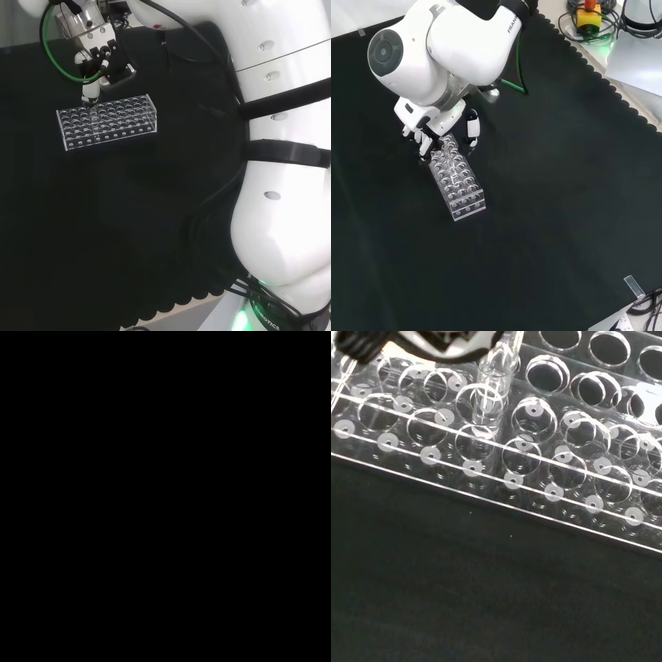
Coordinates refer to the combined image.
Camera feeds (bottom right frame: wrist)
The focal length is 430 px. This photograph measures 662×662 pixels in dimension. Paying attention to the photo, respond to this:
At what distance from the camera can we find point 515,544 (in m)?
0.24

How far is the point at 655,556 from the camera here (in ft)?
0.80

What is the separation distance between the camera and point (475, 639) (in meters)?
0.22

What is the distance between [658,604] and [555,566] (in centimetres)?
6.1

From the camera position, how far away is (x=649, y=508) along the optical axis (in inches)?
9.75

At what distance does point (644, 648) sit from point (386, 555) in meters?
0.14

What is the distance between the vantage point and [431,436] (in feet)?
0.81

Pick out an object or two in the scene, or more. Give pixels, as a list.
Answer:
- test tube (490, 392)

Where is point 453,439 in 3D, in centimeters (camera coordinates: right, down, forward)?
(-2.4, -3.3, 24.7)

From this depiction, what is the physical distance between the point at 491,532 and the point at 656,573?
96 millimetres

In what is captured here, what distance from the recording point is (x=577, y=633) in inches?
8.83

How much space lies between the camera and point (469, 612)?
0.729ft

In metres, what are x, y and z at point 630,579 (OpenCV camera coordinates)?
(0.075, 0.047, 0.237)

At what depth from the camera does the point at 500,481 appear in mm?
243

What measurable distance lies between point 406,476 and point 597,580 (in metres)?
0.12
